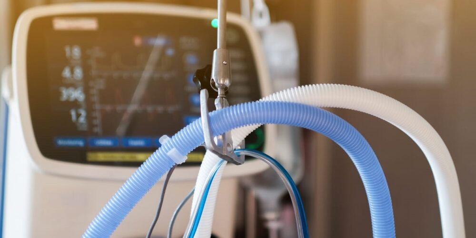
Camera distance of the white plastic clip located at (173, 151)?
~54.5 cm.
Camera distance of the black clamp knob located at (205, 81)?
~58.9 cm.
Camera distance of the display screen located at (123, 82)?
~76.9 cm.
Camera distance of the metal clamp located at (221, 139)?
~55.3 cm.
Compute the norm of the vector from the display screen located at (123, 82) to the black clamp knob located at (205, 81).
~22.2 cm.
